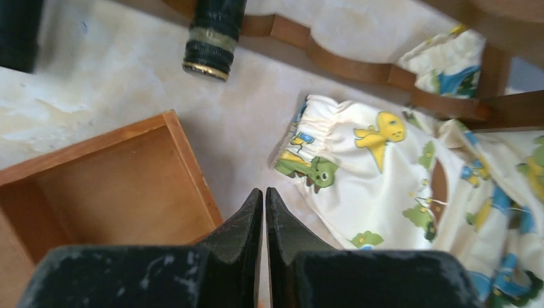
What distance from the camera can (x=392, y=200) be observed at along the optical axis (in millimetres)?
208

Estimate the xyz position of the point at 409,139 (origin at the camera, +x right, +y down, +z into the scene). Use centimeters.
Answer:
(10.1, -1.2, 20.4)

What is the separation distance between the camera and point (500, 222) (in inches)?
8.51

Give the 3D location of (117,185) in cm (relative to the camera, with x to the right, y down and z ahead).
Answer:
(-9.9, 1.9, 17.6)

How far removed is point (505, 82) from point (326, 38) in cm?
16.8

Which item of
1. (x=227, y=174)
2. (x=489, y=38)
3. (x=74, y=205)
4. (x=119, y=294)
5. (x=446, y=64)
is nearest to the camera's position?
(x=119, y=294)

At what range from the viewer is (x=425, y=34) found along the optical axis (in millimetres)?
269

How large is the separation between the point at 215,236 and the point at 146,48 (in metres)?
0.155

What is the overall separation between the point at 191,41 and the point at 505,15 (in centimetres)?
14.8

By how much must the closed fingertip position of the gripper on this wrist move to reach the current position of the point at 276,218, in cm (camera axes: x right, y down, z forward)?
(0.6, 0.2, -5.1)

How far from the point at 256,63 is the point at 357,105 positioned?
83 mm

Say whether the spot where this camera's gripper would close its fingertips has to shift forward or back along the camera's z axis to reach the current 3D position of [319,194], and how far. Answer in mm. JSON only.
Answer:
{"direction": "forward", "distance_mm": 55}

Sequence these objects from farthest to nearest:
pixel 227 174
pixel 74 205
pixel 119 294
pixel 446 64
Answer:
pixel 446 64 > pixel 227 174 > pixel 74 205 > pixel 119 294

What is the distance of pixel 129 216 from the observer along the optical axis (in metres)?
0.180

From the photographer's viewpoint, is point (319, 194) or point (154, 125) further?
point (319, 194)

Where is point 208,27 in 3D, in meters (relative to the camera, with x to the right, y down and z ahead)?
(-0.036, -0.072, 0.155)

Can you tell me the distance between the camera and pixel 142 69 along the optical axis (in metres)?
0.184

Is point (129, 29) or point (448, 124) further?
point (448, 124)

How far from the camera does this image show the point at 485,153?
0.763 feet

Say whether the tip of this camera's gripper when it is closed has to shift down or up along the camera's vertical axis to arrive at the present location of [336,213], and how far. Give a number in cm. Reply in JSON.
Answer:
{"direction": "down", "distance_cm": 2.3}

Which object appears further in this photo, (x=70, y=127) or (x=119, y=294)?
(x=70, y=127)

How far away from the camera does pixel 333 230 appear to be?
21.9 cm

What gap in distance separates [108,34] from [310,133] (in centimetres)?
15.1

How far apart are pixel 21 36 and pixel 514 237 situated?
0.335 meters

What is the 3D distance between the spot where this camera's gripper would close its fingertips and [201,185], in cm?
3.5

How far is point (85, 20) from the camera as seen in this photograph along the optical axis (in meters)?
0.171

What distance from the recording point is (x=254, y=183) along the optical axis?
215 mm
